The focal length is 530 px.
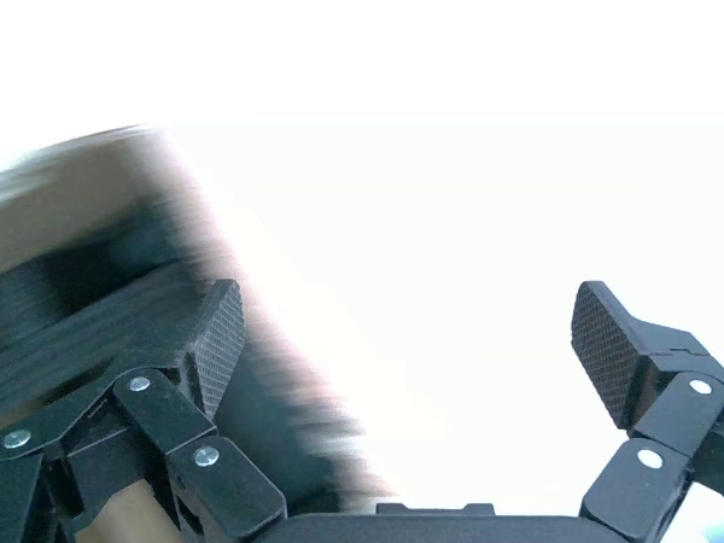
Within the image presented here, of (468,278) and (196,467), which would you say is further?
(468,278)

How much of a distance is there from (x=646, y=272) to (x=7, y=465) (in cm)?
44.1

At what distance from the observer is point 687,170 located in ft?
1.294

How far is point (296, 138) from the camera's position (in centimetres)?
38.8

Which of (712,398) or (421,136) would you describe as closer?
(712,398)

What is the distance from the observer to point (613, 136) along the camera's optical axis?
0.392 meters

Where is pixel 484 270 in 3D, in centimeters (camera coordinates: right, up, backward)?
(9.9, 0.0, -42.4)

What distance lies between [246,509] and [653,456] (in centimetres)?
6.5

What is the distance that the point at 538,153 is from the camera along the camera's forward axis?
1.296 feet

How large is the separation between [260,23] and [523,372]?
1.142 feet

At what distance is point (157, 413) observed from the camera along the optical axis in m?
0.099

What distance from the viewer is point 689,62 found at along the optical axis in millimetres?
375

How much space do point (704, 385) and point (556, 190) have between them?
1.048 ft

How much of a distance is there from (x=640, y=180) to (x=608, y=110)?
62 mm

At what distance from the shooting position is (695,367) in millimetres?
112

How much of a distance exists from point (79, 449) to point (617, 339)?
0.394 ft

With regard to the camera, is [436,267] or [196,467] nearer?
[196,467]

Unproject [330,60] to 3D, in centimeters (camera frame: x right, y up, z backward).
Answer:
(-2.2, 14.9, -37.1)

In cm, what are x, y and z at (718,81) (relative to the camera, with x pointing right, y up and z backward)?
(26.6, 14.2, -38.0)

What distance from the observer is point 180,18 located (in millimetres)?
361

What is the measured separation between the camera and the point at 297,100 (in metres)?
0.379
